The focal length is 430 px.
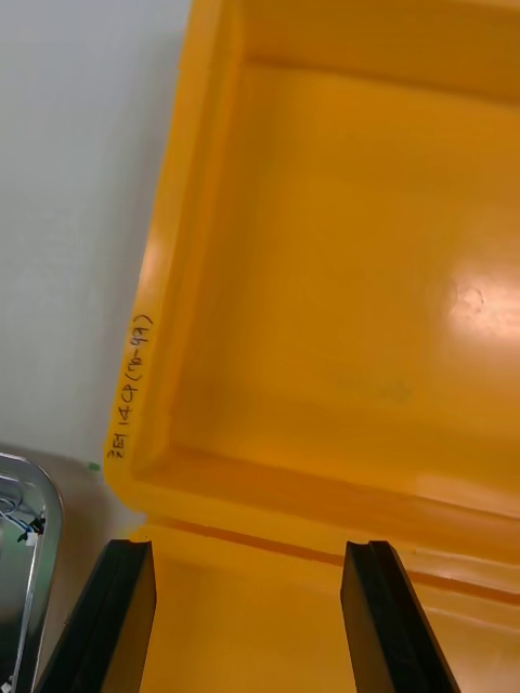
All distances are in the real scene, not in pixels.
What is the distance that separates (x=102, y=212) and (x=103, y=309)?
0.066 metres

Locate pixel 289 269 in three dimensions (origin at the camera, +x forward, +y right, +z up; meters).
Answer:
(0.284, 0.026, 0.051)

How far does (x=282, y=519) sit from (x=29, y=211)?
26.1 cm

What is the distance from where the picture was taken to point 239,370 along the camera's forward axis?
287 mm

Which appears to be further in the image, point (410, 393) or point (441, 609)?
point (410, 393)

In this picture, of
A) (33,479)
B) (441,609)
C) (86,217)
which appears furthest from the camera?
(86,217)

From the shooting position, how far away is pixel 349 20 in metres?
0.239

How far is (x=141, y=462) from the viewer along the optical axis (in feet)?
0.767

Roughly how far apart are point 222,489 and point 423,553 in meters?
0.110

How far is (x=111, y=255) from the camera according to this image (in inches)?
11.54

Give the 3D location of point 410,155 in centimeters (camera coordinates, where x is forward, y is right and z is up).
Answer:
(27.9, 10.4, 12.5)

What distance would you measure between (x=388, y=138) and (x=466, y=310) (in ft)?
0.408

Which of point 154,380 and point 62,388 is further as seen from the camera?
point 62,388

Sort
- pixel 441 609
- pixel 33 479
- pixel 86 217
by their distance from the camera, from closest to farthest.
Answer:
pixel 441 609, pixel 33 479, pixel 86 217

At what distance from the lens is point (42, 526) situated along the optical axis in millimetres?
293

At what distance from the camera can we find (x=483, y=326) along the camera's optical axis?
0.278 metres

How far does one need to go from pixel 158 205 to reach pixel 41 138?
143 millimetres

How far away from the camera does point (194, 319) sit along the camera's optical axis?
0.286 m

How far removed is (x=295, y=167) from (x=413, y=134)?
0.262 ft

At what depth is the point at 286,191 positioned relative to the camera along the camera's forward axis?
284 mm

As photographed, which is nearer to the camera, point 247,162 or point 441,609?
point 441,609

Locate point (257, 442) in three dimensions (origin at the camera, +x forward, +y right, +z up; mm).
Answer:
(286, 4, -64)

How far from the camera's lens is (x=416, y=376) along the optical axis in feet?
0.920
